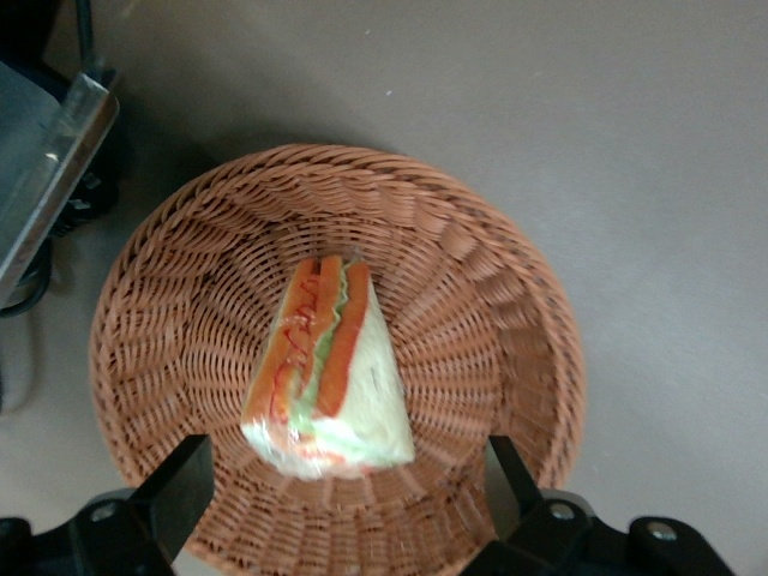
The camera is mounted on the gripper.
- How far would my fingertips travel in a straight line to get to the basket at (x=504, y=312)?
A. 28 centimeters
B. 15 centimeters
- B.
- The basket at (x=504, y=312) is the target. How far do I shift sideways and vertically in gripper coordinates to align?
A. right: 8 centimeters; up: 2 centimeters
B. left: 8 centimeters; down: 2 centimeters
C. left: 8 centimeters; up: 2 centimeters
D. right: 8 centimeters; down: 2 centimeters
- A.
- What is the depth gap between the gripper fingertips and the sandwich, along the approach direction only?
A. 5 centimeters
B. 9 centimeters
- A.
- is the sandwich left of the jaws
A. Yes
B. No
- A.
